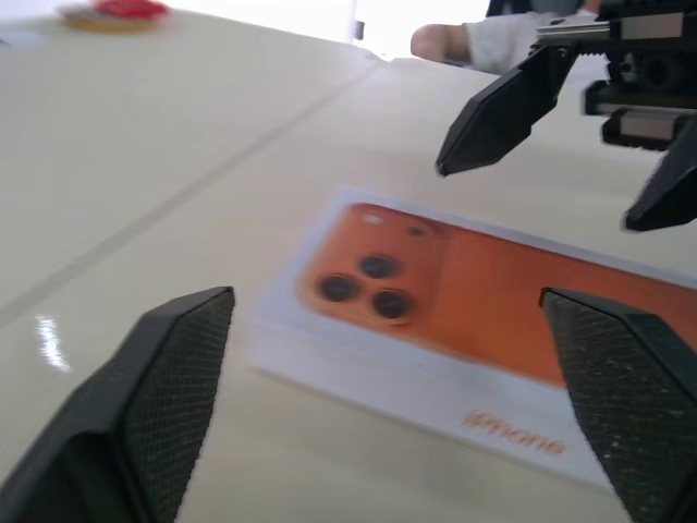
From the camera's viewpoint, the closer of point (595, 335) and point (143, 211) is point (595, 335).
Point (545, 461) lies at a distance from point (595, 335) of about 0.08 meters.
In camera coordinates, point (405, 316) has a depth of 0.15 meters.
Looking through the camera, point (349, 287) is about 0.16 meters away.
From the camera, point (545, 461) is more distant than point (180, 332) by 0.07 meters.
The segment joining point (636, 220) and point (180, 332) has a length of 0.12 meters.
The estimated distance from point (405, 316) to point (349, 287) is 0.02 meters.
